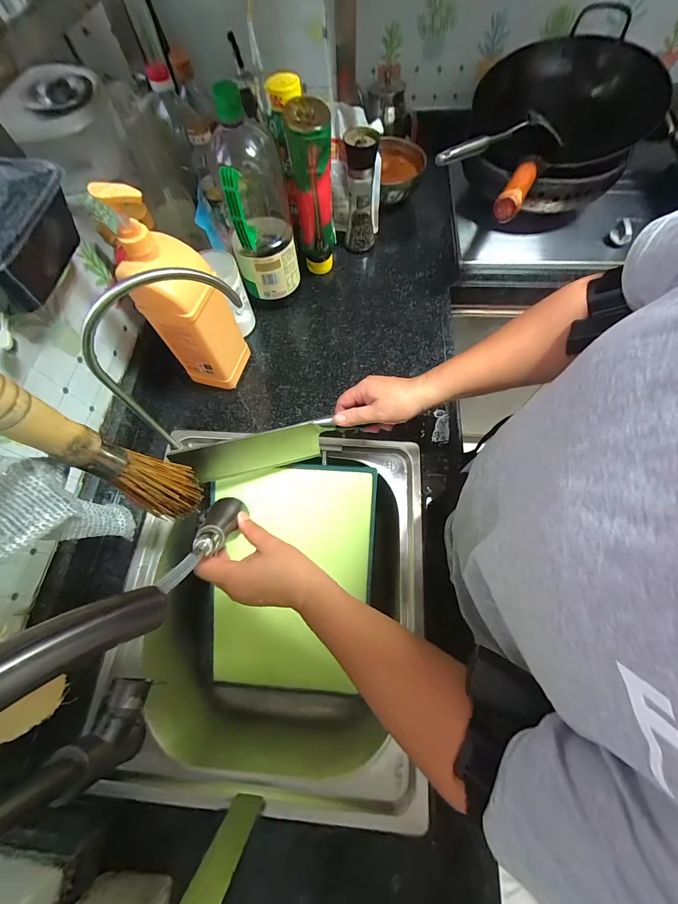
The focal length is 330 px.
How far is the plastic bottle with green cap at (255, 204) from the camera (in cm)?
51.4
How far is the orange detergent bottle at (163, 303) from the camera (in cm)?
46.1
